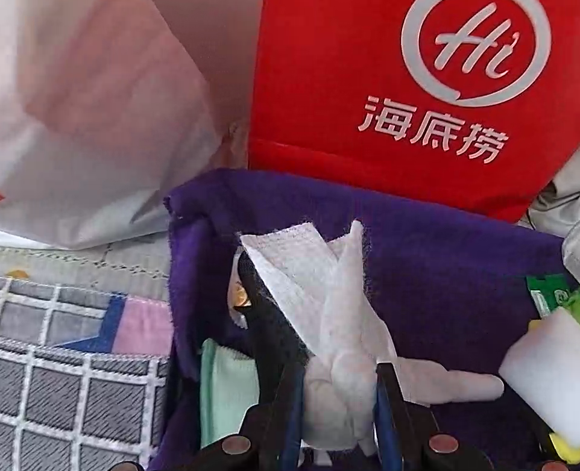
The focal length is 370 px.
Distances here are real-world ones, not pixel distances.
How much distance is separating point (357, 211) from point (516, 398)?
168 millimetres

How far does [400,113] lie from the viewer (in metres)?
0.205

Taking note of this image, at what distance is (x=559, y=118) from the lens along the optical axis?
18.4 centimetres

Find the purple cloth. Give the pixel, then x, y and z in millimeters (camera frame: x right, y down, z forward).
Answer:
(440, 248), at (109, 8, 255)

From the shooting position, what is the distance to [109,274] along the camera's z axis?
21.9 cm

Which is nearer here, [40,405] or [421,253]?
[40,405]

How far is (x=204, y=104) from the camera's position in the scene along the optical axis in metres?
0.221

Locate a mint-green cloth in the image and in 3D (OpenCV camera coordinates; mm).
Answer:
(226, 393), at (-32, 75, 166)

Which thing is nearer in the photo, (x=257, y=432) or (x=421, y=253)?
(x=257, y=432)

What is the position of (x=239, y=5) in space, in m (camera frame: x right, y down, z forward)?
(-0.045, -0.181, 0.249)

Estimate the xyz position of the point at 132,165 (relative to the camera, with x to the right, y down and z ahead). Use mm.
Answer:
(-85, -39, 186)

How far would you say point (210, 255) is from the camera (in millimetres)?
205

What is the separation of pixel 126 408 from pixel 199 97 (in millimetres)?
184

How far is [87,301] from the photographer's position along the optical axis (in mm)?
206

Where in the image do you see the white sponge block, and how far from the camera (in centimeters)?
(567, 386), 14.6 centimeters

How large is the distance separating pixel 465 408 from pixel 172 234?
0.204m

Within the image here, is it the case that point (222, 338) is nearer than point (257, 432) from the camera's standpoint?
No

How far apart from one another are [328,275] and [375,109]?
11.6cm

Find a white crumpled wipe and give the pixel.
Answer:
[337,332]

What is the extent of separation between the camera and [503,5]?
5.45 inches

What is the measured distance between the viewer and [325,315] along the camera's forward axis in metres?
0.125
